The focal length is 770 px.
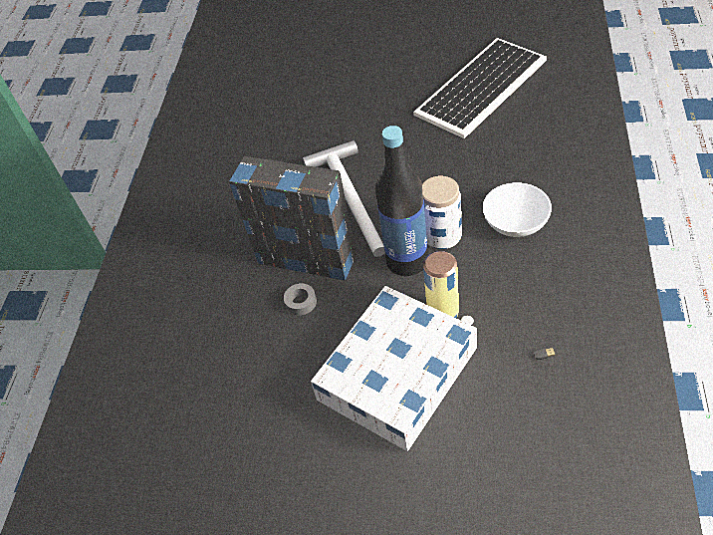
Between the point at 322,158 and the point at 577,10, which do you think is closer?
the point at 322,158

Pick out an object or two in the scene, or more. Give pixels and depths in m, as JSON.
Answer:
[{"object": "keyboard", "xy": [480, 87], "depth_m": 1.633}, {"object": "jar", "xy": [442, 211], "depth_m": 1.309}, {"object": "bowl", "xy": [517, 209], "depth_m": 1.423}, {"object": "box", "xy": [395, 367], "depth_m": 1.179}]

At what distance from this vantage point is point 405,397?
3.757ft

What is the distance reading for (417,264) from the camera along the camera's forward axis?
1346 mm

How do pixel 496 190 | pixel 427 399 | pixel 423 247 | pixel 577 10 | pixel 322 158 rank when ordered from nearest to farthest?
pixel 427 399, pixel 423 247, pixel 496 190, pixel 322 158, pixel 577 10

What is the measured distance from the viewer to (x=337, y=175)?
1.24m

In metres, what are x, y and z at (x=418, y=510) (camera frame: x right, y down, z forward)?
(0.089, 0.345, 1.098)

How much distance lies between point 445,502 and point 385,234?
0.44 m

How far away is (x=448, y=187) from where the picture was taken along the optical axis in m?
1.31

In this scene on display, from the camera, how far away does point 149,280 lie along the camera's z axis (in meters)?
1.43

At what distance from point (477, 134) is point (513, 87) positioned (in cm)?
15.2

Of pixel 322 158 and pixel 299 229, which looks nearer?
pixel 299 229

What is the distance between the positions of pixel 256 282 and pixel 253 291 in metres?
0.02

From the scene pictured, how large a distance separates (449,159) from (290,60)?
1.676 feet

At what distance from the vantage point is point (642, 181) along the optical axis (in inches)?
98.62

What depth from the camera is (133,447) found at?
122.0cm

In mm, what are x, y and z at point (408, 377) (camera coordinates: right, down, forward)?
(79, 165, 1166)

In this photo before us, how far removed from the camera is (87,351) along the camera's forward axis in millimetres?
1350
